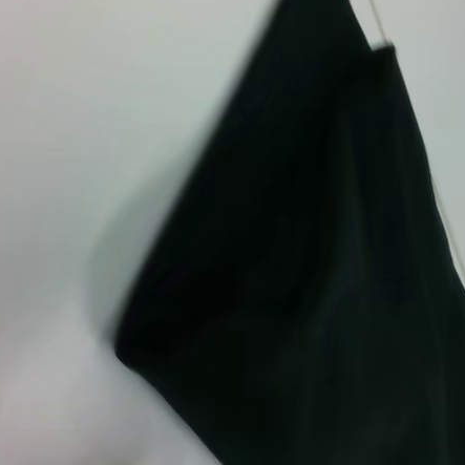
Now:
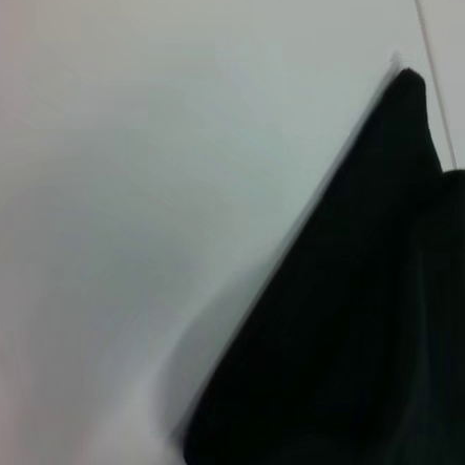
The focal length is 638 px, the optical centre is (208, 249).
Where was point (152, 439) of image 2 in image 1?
[79, 338]
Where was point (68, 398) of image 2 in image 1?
out of view
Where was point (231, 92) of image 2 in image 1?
out of view
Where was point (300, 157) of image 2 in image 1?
[209, 44]
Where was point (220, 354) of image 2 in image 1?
[144, 251]
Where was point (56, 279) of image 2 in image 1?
out of view
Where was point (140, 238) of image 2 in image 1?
[33, 137]
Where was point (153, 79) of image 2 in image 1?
out of view
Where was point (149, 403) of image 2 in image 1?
[70, 304]
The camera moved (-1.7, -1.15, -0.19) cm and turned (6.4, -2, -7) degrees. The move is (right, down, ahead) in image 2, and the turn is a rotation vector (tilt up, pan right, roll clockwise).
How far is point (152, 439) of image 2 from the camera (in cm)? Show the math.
Match in image 1: (79, 338)
Lens distortion: small
Corrected for the turn = (79, 338) rotated by (-6.4, 2, 7) degrees = (85, 396)
Shift in x = 85 - 152 = -67 px
Pixels from centre = 85 - 208 = -123 px
Depth = (focal length * move right - pixels from centre * move ahead) / shift = (638 * (-1.7) - (-123) * (-0.19)) / (-67) = (-1084.6 - 23.37) / (-67) = -1107.97 / (-67) = 16.5 cm
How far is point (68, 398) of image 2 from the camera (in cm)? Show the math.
Match in image 1: out of view, so can't triangulate
Depth by eye ~ 14.5 cm
